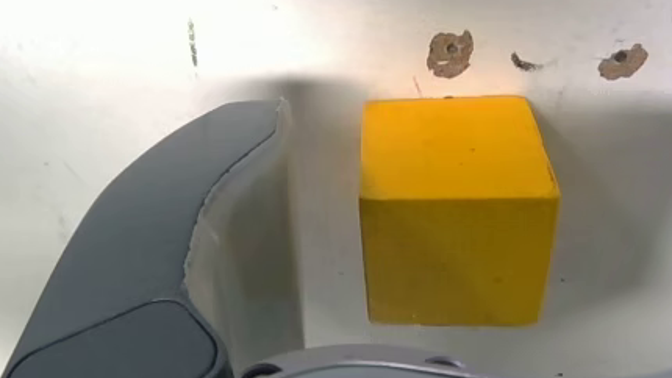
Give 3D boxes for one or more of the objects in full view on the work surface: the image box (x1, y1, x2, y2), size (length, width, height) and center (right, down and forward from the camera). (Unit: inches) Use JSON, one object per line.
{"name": "yellow cube", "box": [359, 97, 559, 325], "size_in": [1.5, 1.3, 1.8], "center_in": [1.0, 0.1, 5.7]}

